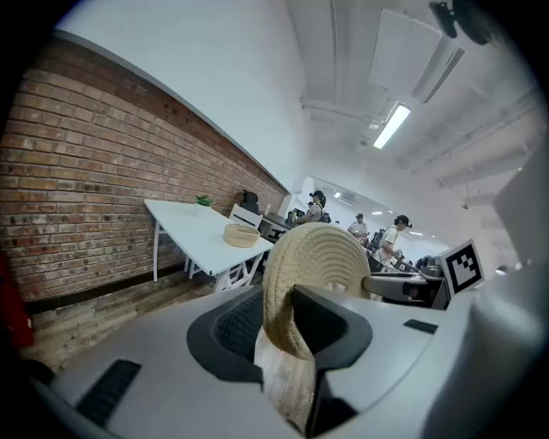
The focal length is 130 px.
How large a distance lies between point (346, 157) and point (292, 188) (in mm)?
1807

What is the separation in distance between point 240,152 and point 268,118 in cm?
53.9

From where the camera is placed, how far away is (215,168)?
1.192m

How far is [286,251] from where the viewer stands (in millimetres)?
113

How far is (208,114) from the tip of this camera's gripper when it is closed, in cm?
115.6

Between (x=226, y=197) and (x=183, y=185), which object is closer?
(x=183, y=185)

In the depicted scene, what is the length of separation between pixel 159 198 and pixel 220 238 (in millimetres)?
648

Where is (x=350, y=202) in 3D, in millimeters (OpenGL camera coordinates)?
(2656, 653, -4250)

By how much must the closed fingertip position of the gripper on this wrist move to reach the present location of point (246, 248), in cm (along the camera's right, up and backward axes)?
(-18.1, -10.6, -62.4)

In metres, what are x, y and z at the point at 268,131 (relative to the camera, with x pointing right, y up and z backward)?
(-0.094, 1.148, -1.465)

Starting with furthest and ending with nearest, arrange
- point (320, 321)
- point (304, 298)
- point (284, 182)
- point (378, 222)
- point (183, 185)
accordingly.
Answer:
1. point (378, 222)
2. point (284, 182)
3. point (183, 185)
4. point (304, 298)
5. point (320, 321)

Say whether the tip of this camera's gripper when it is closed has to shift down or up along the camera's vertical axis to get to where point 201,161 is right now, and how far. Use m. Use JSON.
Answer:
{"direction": "up", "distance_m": 0.587}

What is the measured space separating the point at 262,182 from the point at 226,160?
95.5cm

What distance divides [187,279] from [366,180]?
434.0 cm

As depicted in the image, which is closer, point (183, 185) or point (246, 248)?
point (246, 248)

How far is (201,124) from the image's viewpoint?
82.8cm

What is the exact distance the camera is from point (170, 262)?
3.540ft

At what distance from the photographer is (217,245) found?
618 mm

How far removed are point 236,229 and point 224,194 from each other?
0.858 metres

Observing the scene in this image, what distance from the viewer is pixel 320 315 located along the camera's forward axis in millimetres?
74

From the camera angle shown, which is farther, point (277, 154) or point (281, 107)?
point (277, 154)

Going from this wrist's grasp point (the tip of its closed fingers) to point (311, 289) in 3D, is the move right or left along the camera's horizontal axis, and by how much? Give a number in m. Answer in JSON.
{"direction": "right", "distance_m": 0.022}

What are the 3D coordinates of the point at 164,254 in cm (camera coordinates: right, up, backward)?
(-106.9, -31.9, -99.0)

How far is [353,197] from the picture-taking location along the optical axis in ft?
13.017

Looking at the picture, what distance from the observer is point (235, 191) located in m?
1.642

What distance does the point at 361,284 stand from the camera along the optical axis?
18.5 cm

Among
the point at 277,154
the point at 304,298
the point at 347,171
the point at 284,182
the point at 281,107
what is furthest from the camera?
the point at 347,171
